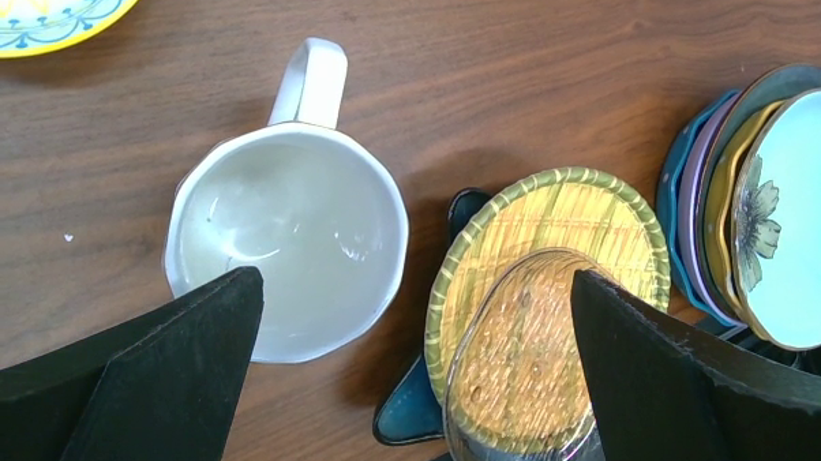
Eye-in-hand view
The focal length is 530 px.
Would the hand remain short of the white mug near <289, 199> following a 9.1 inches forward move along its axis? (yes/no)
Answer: no
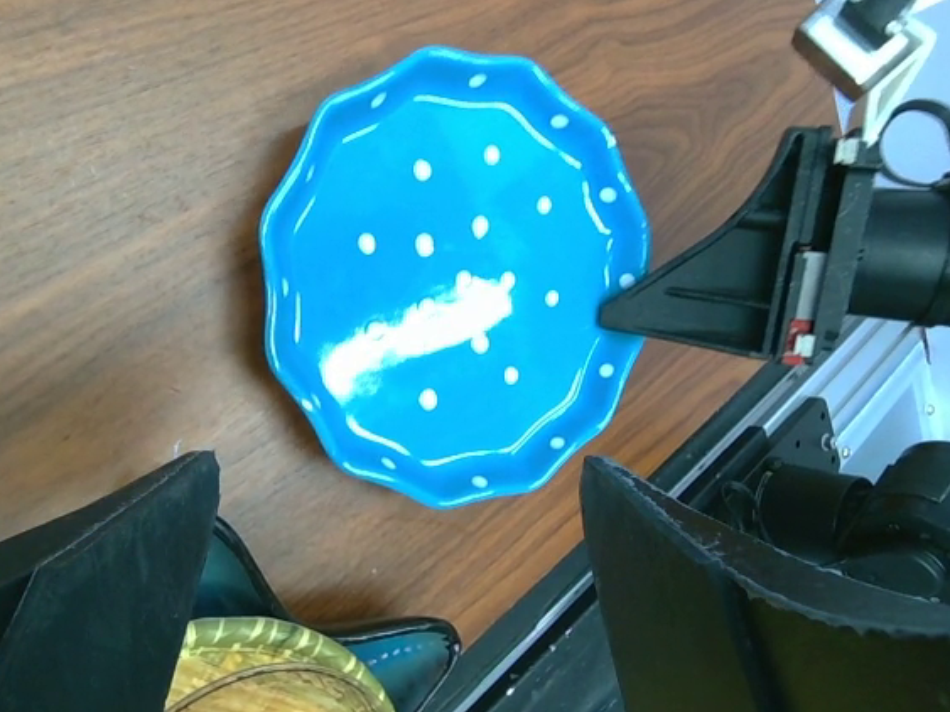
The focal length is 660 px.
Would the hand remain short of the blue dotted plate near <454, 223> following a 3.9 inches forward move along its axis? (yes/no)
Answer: yes
